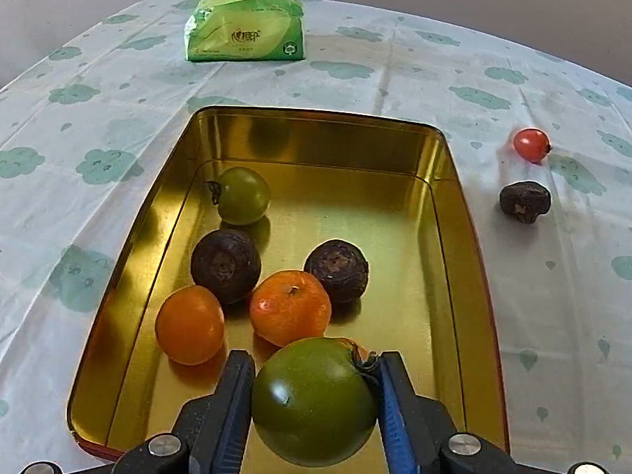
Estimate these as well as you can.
(1) If I'm setting the small green tomato near (242, 195) down, will it need more room than the green tissue pack?
Solution: No.
(2) Plotting raw top-origin pixel (x, y) centers on a standard y-up chart, which point sits nearer the chart's bottom, the large green tomato near (312, 405) or the small green tomato near (242, 195)?
Solution: The small green tomato.
(3) The dark fruit near (525, 202) would end up on which side, left or right, if the picture were turned through 180°?
Solution: Left.
(4) If a hand at the photo's centre retreats from the dark fruit near (525, 202), does it go right or left?
Solution: Left.
(5) Which direction of camera yaw, left or right, would bring the gold tin near (466, 227) closer to the middle of the image?
Solution: Right.
(6) Would taping a card over the left half of the image leave the gold tin near (466, 227) mostly uncovered?
Solution: Yes.
